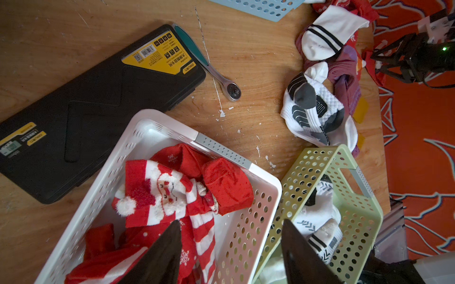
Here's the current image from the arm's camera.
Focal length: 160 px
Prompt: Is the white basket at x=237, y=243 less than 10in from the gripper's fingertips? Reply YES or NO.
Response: YES

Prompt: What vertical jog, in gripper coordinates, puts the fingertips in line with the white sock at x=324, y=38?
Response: up 4.3in

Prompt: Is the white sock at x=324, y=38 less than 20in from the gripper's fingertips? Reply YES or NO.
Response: YES

